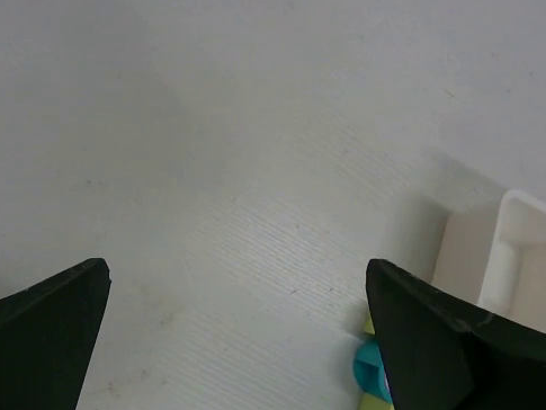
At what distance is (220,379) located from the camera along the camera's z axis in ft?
0.890

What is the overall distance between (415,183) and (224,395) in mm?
209

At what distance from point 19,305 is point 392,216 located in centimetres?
27.8

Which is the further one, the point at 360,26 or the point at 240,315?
the point at 360,26

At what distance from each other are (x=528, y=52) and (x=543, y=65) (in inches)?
0.77

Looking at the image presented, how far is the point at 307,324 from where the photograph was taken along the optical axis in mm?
297

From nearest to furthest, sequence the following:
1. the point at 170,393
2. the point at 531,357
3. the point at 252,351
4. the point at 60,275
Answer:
1. the point at 531,357
2. the point at 60,275
3. the point at 170,393
4. the point at 252,351

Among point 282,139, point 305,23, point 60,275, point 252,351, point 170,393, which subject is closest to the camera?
point 60,275

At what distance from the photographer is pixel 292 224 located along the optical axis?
0.303m

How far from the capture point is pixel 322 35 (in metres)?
0.334

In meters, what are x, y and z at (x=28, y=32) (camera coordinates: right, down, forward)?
(-0.147, -0.104, 0.262)

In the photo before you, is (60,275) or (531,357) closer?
(531,357)

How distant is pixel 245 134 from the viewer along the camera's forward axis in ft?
0.988

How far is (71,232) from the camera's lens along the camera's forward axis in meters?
0.254

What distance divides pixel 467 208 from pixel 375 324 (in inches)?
9.75

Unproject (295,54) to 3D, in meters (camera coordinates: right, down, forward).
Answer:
(0.016, -0.109, 0.324)

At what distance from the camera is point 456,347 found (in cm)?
8.8

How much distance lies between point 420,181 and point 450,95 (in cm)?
8.3

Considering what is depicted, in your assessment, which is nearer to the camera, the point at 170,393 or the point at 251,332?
the point at 170,393

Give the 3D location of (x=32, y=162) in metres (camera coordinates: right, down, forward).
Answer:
(-0.141, -0.025, 0.252)

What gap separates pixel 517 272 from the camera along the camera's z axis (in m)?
0.361

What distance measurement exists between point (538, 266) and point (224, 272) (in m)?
0.249

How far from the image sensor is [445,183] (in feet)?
1.160
